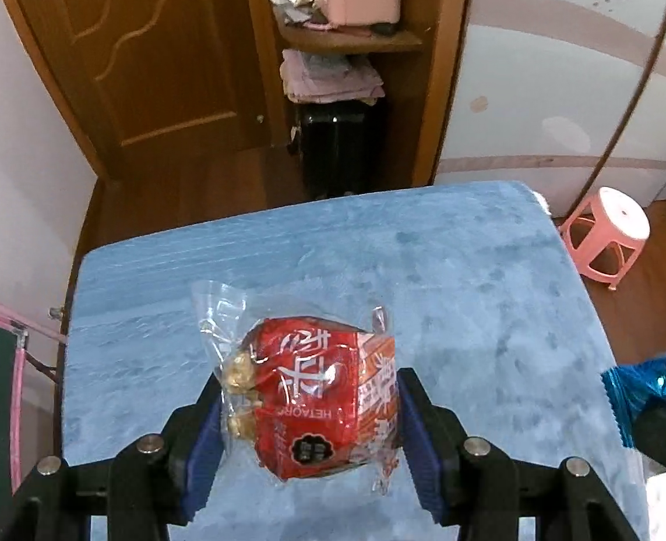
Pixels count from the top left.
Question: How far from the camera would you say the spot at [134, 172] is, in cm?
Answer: 142.8 centimeters

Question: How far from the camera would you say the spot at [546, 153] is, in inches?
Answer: 37.7 inches

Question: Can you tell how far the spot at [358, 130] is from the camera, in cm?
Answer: 103.6 centimeters

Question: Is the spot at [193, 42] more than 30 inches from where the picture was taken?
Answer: yes

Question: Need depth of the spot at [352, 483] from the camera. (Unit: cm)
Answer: 28.4 centimeters

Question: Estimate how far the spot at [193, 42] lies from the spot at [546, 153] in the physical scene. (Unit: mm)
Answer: 1248 millimeters

